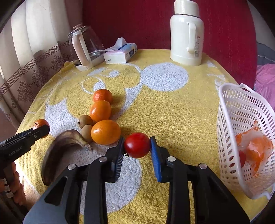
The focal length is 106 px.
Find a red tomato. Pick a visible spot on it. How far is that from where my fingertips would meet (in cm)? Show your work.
Where the fingertips would meet: pixel (137, 142), depth ≈ 12.9 cm
Red tomato: pixel (137, 145), depth ≈ 10.6 cm
Ahead = object depth − fingertip depth = 10.6 − 12.9 = -2.3 cm
Right of the fingertips ≈ 0.0 cm
Down from the fingertips ≈ -0.3 cm
Distance = √(ahead² + right² + down²) = √((-2.3)² + 0.0² + (-0.3)²) = 2.3 cm
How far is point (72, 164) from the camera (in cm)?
6.7
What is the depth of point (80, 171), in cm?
6.7
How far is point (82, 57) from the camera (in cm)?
29.7
